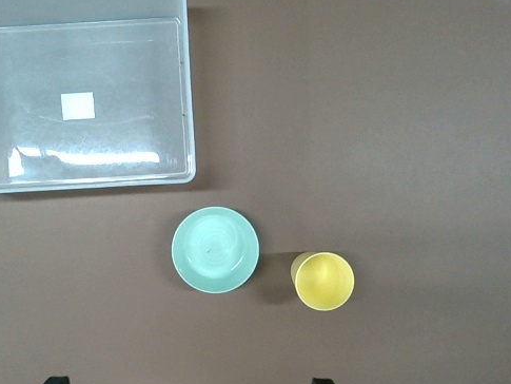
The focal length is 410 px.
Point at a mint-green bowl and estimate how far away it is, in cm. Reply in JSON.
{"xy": [216, 244], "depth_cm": 59.9}
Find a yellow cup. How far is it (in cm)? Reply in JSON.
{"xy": [321, 274], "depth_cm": 58.1}
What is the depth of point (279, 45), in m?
0.567
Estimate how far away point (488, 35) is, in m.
0.568
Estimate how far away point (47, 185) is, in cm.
58.4
